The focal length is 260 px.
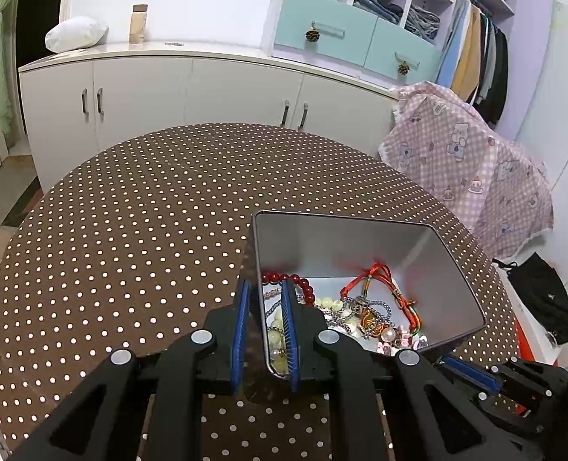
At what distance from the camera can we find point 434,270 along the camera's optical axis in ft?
0.577

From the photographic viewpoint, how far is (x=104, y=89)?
65.7 cm

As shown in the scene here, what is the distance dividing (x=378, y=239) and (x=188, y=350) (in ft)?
0.507

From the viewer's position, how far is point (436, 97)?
78.9 cm

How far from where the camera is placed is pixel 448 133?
2.396 feet

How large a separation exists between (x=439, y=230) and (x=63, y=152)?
1240 mm

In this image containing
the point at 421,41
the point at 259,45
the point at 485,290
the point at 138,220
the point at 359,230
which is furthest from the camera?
the point at 259,45

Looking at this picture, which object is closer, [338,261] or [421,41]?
[338,261]

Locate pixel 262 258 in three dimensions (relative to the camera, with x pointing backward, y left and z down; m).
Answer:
(-0.178, 0.014, 0.019)

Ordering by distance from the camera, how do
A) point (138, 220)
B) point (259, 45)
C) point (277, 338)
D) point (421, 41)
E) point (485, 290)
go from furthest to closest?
point (259, 45) > point (421, 41) > point (485, 290) > point (138, 220) > point (277, 338)

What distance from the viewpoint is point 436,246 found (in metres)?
0.177

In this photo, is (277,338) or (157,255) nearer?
(277,338)

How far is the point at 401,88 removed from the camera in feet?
2.828

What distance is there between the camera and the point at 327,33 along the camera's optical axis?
754mm

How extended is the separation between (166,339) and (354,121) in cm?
98.6

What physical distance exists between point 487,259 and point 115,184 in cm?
47.8

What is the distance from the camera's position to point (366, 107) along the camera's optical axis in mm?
890

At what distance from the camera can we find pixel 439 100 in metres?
0.767

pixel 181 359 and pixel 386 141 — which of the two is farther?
pixel 386 141

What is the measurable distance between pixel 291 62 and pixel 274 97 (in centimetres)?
14.0

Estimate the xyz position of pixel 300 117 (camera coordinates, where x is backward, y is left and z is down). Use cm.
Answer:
(-89.0, -6.5, -40.7)

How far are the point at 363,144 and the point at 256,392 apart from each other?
1040 mm

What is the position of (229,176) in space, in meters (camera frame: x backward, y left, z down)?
(-0.282, 0.059, -0.060)
